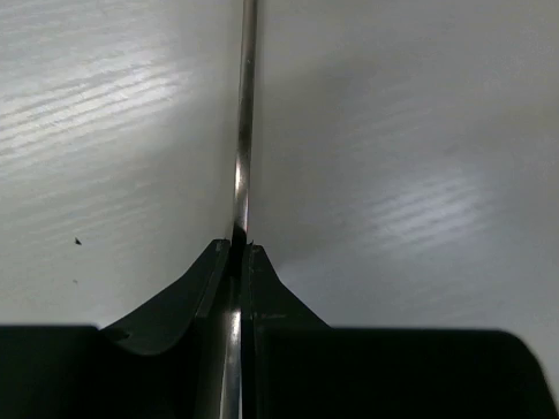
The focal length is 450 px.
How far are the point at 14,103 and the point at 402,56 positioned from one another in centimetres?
12.1

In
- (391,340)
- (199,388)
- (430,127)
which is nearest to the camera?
(391,340)

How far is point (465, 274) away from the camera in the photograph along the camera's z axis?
171 millimetres

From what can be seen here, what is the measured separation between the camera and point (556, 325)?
18.4 cm

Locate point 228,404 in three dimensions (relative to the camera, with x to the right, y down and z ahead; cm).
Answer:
(-1.9, 7.4, 17.1)

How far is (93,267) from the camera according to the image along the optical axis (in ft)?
0.50

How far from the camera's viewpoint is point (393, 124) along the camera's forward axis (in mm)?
150

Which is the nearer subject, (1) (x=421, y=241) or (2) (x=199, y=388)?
(2) (x=199, y=388)

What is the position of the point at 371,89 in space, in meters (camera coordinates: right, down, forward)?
(0.029, -0.038, 0.145)

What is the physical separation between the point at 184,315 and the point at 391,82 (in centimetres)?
10.1

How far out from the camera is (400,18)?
14.0 cm

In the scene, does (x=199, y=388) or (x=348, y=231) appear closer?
(x=199, y=388)

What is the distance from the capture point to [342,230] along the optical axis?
0.523 ft

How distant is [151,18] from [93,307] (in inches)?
3.88

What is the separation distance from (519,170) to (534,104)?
23mm

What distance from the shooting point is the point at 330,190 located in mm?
154

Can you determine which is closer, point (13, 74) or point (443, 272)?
point (13, 74)

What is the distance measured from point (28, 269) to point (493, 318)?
172mm

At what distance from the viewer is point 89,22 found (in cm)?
12.8

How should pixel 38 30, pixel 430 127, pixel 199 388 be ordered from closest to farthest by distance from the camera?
pixel 199 388 < pixel 38 30 < pixel 430 127

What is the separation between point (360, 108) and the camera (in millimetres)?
147

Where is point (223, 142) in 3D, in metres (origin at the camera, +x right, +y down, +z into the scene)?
(-0.018, -0.022, 0.144)

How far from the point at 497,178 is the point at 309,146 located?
0.222 ft
